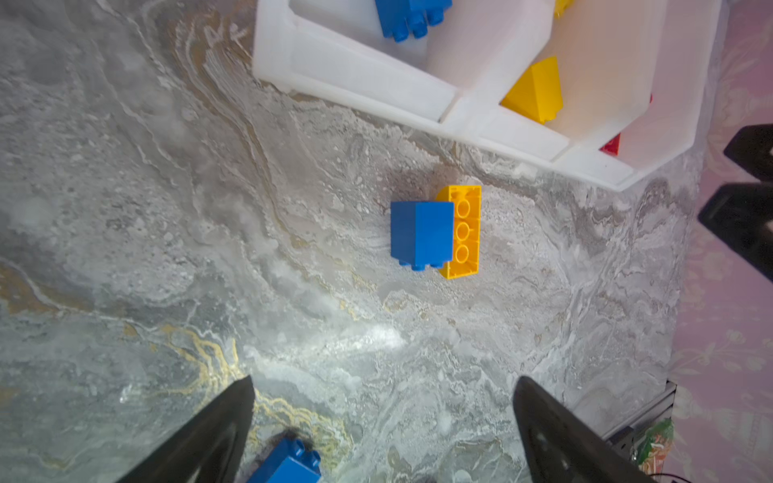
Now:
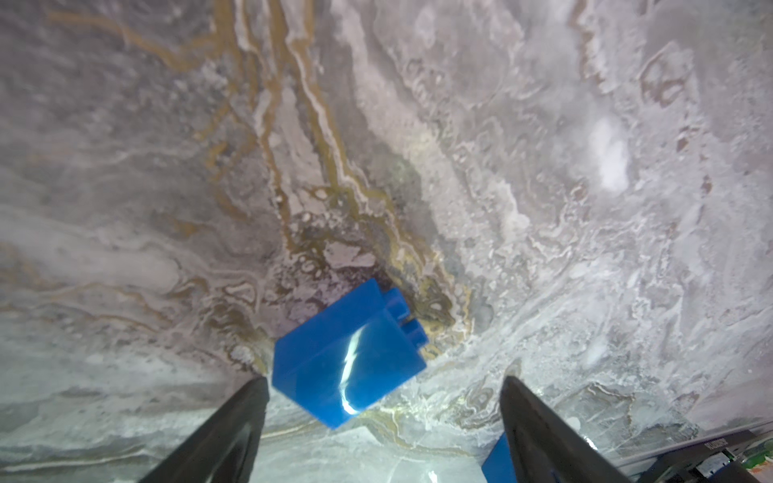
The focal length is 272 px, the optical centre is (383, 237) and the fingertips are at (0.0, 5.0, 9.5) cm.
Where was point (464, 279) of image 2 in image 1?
[336, 417]
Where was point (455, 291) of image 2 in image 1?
[333, 425]
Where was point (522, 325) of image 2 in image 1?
[384, 426]
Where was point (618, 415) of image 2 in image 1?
[496, 456]
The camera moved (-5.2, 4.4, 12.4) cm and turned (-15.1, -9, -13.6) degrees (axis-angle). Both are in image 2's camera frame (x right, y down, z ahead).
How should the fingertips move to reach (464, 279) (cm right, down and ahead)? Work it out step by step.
Match in image 1: (336, 417)
Lens distortion: small
Without the rotation = (336, 417) rotated by (15.1, 9, 13.6) degrees = (354, 317)
Shift in x = 354 - 464 = -110 px
Pixels from centre = 354 - 383 = -29 px
Depth = (focal length × move right - pixels from centre × move ahead) / shift = (272 × (-5.2) - (-29) × 12.4) / (-110) = (-1414.4 - (-359.6)) / (-110) = -1054.8 / (-110) = 9.6 cm
Right of the camera = (x - centre x) × depth / focal length = (464 - 383) × 9.6 / 272 = 2.9 cm
Down from the camera = (y - centre y) × depth / focal length = (279 - 237) × 9.6 / 272 = 1.5 cm
From the fingertips = (right, down, depth) - fingertips = (2.9, 1.5, 9.6) - (0.0, 5.0, 9.5) = (2.9, -3.5, 0.1) cm
Between the fingers? no
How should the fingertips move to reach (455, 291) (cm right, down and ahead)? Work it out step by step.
Match in image 1: (333, 425)
Lens distortion: small
Without the rotation = (333, 425) rotated by (15.1, 9, 13.6) degrees = (351, 322)
Shift in x = 351 - 455 = -104 px
Pixels from centre = 351 - 383 = -32 px
Depth = (focal length × move right - pixels from centre × move ahead) / shift = (272 × (-5.2) - (-32) × 12.4) / (-104) = (-1414.4 - (-396.8)) / (-104) = -1017.6 / (-104) = 9.8 cm
Right of the camera = (x - centre x) × depth / focal length = (455 - 383) × 9.8 / 272 = 2.6 cm
Down from the camera = (y - centre y) × depth / focal length = (291 - 237) × 9.8 / 272 = 1.9 cm
From the fingertips = (right, down, depth) - fingertips = (2.6, 1.9, 9.8) - (0.0, 5.0, 9.5) = (2.6, -3.1, 0.3) cm
Between the fingers? no
